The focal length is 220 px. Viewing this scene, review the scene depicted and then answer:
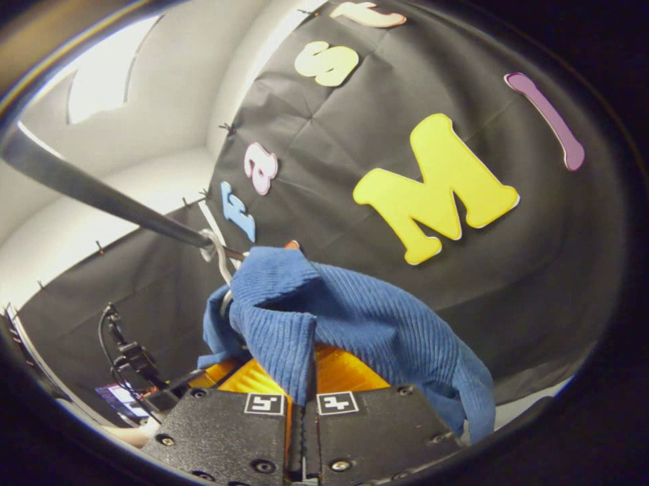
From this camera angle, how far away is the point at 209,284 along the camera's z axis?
1035mm

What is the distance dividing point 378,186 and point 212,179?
100.7 cm

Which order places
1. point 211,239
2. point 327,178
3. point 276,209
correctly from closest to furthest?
1. point 211,239
2. point 327,178
3. point 276,209

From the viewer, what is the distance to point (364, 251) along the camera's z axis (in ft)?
2.147

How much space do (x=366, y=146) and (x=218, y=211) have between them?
0.979 metres

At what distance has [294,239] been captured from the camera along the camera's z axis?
32.98 inches

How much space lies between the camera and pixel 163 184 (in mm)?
1720

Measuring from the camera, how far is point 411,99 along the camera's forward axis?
39.9 centimetres

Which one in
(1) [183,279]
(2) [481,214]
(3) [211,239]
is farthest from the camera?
(1) [183,279]

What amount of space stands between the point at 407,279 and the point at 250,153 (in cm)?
83.3

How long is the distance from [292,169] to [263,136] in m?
0.236

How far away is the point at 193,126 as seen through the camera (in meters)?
1.706

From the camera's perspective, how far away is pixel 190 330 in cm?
104.1

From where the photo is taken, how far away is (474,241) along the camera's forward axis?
434 mm

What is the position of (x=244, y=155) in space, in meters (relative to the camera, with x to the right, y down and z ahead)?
(-0.353, -0.456, 0.865)

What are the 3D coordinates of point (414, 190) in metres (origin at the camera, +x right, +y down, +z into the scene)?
(0.224, -0.147, 0.489)

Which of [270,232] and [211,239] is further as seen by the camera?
[270,232]

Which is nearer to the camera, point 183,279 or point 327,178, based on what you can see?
point 327,178

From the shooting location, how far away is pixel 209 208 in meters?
1.232

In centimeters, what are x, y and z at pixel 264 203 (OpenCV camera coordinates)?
(-25.2, -19.3, 88.4)

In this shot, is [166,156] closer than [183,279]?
No

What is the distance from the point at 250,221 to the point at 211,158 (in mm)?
1749

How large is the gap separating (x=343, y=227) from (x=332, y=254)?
0.124 metres
